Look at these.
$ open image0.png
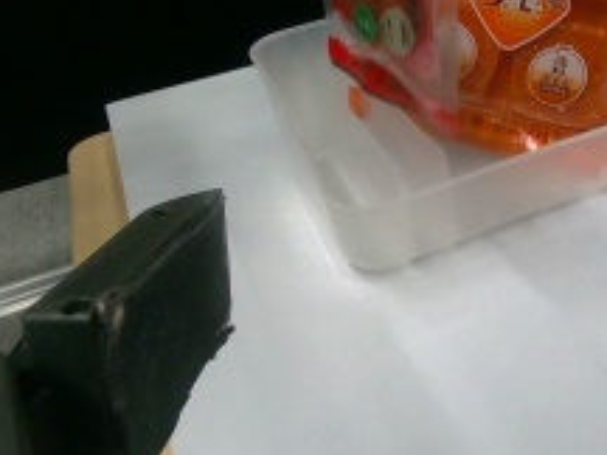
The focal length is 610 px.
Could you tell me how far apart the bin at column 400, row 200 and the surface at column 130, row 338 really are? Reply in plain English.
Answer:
Roughly 23 centimetres.
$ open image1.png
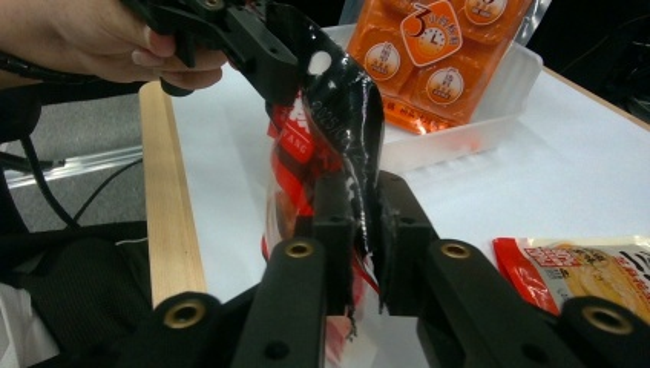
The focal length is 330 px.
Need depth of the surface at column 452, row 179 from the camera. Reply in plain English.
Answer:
Looks like 32 centimetres.
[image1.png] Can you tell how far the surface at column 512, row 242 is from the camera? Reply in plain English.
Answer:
I'd say 26 centimetres.
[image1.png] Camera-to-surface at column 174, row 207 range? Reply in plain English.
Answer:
Roughly 31 centimetres.
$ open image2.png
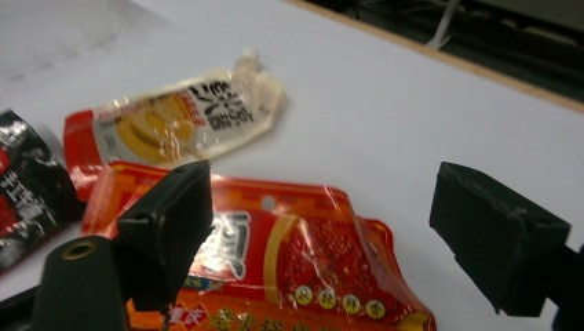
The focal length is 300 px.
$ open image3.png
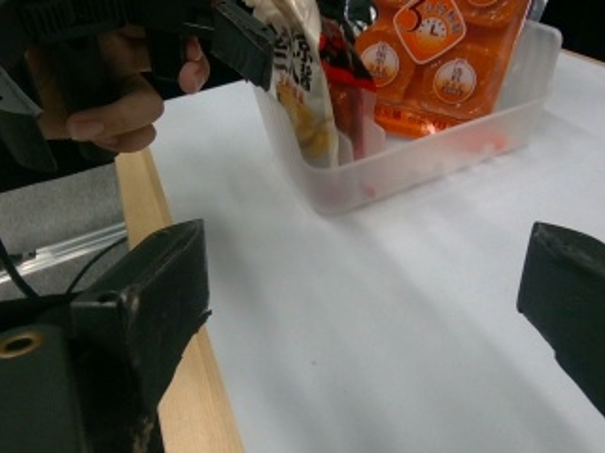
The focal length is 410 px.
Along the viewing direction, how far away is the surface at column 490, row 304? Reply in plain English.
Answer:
25 centimetres, roughly.
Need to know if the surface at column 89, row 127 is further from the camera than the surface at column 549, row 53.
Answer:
No.
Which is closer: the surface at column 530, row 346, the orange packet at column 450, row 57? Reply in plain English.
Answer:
The surface at column 530, row 346, I think.
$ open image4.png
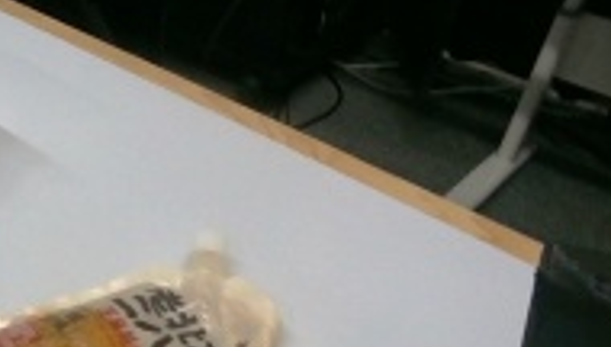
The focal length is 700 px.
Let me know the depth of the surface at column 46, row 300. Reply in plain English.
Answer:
I'd say 33 centimetres.
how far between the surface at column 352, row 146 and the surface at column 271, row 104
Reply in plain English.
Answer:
I'd say 24 centimetres.
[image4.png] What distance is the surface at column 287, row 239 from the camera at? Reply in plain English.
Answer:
About 41 centimetres.
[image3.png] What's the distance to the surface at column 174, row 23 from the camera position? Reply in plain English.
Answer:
The surface at column 174, row 23 sits about 19 centimetres away.
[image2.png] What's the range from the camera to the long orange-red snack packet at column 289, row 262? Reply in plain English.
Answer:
Maybe 15 centimetres.
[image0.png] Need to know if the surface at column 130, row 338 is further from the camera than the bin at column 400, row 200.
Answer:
No.
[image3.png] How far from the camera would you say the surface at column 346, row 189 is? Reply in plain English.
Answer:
Looks like 30 centimetres.
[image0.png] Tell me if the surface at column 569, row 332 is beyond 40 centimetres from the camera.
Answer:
No.
